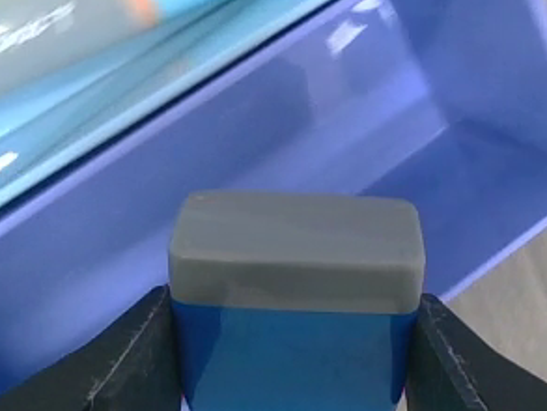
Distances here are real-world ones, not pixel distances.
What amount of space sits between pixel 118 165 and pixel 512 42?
11.1 cm

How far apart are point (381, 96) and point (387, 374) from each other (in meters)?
0.117

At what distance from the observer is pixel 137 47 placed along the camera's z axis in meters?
0.198

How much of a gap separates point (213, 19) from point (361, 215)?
81 mm

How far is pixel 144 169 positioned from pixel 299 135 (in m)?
0.048

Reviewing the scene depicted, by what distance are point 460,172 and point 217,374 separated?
107 millimetres

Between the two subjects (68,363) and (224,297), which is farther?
(224,297)

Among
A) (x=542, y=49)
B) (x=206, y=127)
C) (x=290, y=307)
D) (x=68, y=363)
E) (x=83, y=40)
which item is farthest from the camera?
(x=206, y=127)

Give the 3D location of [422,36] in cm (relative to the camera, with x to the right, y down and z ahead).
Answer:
(4.4, -5.0, 21.4)

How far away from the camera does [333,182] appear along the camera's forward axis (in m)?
0.230

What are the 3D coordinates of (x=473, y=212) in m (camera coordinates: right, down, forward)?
(0.053, 0.002, 0.191)

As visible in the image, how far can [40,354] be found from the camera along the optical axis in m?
0.215

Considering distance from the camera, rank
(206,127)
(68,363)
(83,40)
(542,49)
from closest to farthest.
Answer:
(68,363) < (542,49) < (83,40) < (206,127)

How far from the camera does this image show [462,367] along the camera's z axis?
99 millimetres

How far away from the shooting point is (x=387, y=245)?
12.8 cm

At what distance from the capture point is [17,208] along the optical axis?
13.7 centimetres

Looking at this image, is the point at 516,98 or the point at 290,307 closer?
the point at 290,307

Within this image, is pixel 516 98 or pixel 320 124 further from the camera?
pixel 320 124

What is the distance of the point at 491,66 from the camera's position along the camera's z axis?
189 millimetres

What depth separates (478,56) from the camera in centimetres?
19.2

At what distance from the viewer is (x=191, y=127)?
21.4 centimetres

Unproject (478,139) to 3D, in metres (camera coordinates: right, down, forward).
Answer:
(0.062, -0.020, 0.218)

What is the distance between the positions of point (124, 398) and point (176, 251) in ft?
0.127
